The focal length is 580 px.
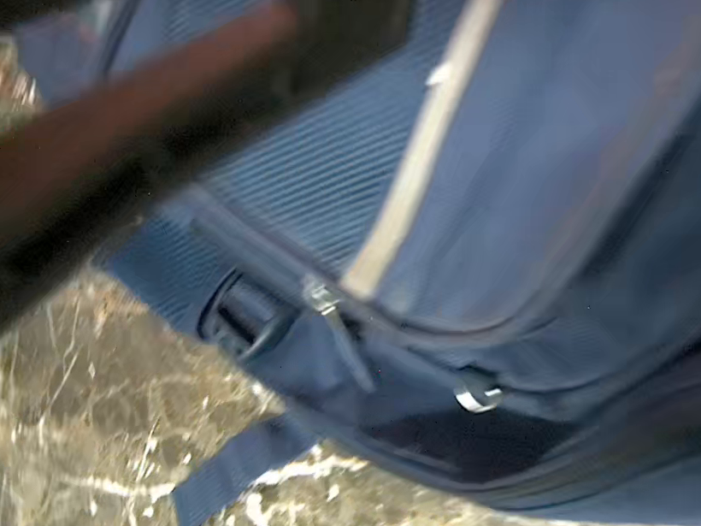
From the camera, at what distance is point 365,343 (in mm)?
176

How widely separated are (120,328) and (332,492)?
0.202 metres

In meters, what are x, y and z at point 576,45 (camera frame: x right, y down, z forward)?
(0.051, -0.046, 0.122)

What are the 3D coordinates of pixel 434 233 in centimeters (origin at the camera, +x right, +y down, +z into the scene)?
(2.3, -0.7, 14.8)

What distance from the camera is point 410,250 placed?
0.153 m

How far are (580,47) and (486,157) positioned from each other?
3.2cm

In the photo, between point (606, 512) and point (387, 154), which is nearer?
point (606, 512)

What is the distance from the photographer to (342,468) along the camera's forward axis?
0.260 metres

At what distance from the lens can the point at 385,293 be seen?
0.521 feet

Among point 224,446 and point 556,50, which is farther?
point 224,446

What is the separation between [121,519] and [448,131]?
0.328 m

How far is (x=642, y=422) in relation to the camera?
0.388 feet

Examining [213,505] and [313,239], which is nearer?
[313,239]

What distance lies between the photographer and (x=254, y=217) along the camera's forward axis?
0.619 feet

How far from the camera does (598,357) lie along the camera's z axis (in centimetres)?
13.2

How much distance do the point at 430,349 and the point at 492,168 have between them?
49 mm

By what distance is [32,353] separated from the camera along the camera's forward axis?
486 millimetres
